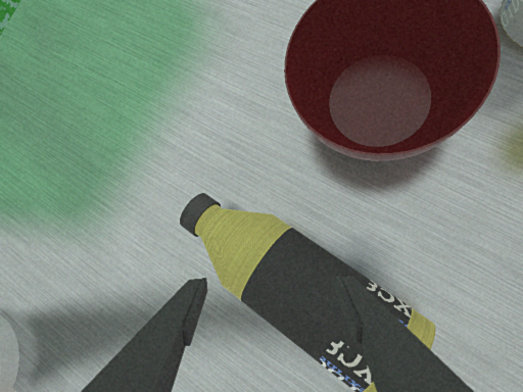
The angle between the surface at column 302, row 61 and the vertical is 16°.
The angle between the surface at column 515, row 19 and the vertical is 0°.
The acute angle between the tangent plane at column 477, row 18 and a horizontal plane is 84°.
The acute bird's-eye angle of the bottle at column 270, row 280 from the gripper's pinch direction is 36°.
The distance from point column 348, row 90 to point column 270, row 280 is 16.1 cm.
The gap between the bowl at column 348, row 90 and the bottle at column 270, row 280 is 5.8 cm.
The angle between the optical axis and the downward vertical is 18°.
